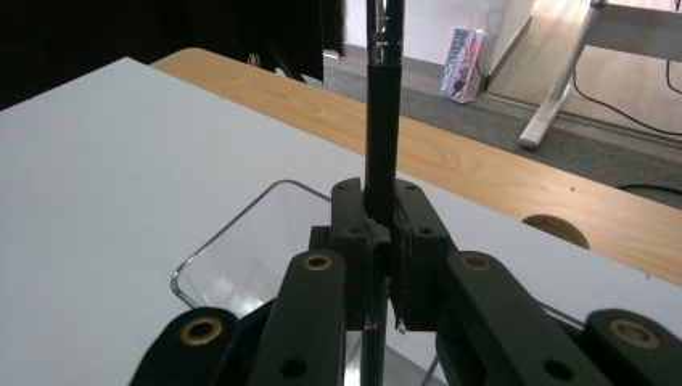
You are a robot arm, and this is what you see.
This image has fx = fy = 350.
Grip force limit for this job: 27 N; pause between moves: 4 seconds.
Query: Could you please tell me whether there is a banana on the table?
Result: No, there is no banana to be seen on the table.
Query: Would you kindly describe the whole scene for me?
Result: A black gripper is holding a dark, upright, stick-like object above a clear container on a white surface with a wood-coloured edge. Beyond the table there is a grey carpeted floor with a colourful box, a pale metal furniture leg and some dark cables.
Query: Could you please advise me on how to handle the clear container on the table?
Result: Hold it gently by its sides and keep it level so that it doesn't tip or get scratched.
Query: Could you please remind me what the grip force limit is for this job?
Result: 27 N
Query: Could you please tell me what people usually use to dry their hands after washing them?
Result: A towel
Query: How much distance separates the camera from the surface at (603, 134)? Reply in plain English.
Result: Measured from the camera, the surface at (603, 134) is 141.1cm away.
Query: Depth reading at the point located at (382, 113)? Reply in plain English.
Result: The estimated depth of the point located at (382, 113) from the camera is 8.5cm.
